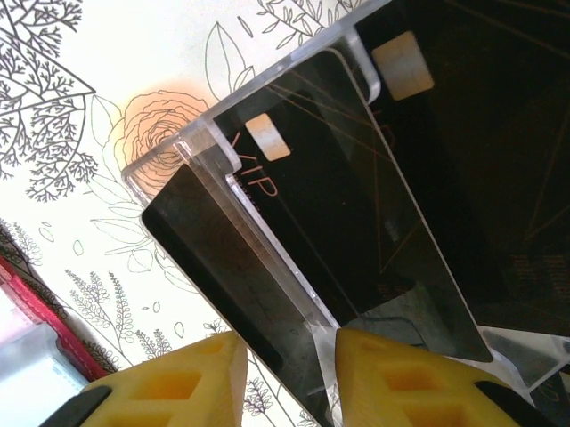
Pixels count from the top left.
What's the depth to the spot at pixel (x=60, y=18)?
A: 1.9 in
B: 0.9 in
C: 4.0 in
C
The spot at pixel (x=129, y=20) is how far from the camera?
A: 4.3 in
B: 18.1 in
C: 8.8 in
A
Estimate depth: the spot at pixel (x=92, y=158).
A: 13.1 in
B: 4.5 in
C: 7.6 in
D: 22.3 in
B
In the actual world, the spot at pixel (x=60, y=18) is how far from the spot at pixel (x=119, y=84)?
0.9 in
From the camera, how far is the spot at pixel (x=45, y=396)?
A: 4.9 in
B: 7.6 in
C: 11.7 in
A
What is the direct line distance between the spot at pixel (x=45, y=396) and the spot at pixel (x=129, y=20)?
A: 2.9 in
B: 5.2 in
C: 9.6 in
B
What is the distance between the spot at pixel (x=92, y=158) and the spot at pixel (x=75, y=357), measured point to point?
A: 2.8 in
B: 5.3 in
A
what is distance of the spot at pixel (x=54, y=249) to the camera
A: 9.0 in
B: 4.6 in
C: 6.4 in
B
